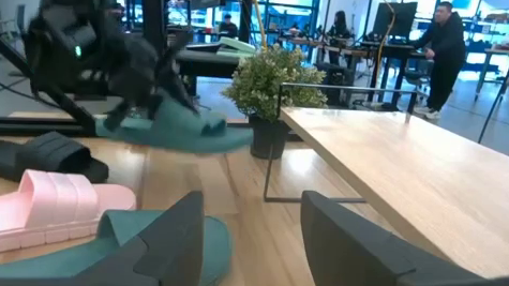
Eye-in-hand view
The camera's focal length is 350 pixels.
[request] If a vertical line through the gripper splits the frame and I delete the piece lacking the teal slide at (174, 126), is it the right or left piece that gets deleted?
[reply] Right
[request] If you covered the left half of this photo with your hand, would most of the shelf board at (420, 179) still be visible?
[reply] Yes
